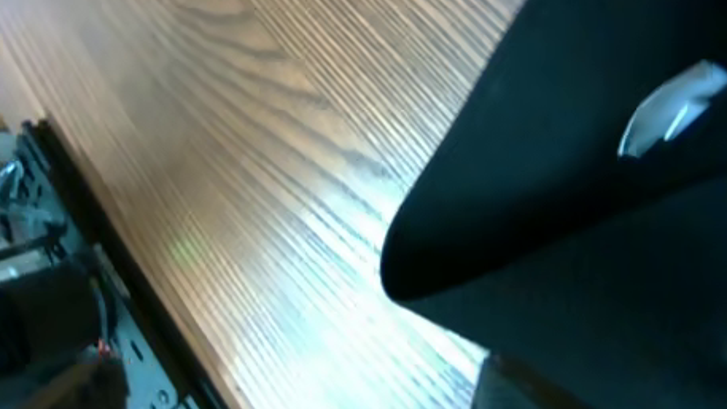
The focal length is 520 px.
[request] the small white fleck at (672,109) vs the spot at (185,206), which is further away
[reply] spot at (185,206)
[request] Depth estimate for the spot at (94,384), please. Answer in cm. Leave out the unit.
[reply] 7.8
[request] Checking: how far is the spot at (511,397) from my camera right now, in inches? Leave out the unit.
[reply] 3.4
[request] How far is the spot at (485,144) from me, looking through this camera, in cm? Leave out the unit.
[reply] 19.2
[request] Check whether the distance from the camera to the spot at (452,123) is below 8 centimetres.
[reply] Nope.
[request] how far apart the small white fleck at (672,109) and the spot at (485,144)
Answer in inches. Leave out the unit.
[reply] 2.3
